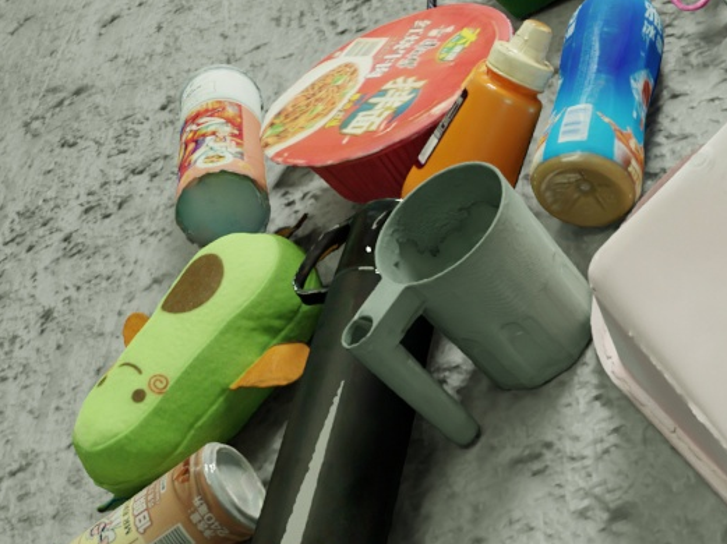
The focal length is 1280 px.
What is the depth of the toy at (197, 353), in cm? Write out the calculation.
Opposite edges: (76, 456), (306, 249)
Real size across the view ≈ 20.1 cm
Size in the image = sqrt((306 - 76)^2 + (456 - 249)^2) = 309 px
Depth = focal length * real size / size in the image = 1280 * 20.1 / 309 = 83.3 cm
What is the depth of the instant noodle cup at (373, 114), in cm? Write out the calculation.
Opposite edges: (480, 4), (344, 198)
Real size across the view ≈ 16.7 cm
Size in the image = sqrt((480 - 344)^2 + (198 - 4)^2) = 237 px
Depth = focal length * real size / size in the image = 1280 * 16.7 / 237 = 90.2 cm
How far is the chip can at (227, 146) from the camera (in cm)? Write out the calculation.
Opposite edges: (219, 66), (219, 238)
Real size across the view ≈ 13.7 cm
Size in the image = 238 - 66 = 172 px
Depth = focal length * real size / size in the image = 1280 * 13.7 / 172 = 102.0 cm
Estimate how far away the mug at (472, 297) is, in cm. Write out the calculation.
Opposite edges: (400, 199), (547, 382)
Real size across the view ≈ 12.7 cm
Size in the image = sqrt((547 - 400)^2 + (382 - 199)^2) = 235 px
Depth = focal length * real size / size in the image = 1280 * 12.7 / 235 = 69.2 cm
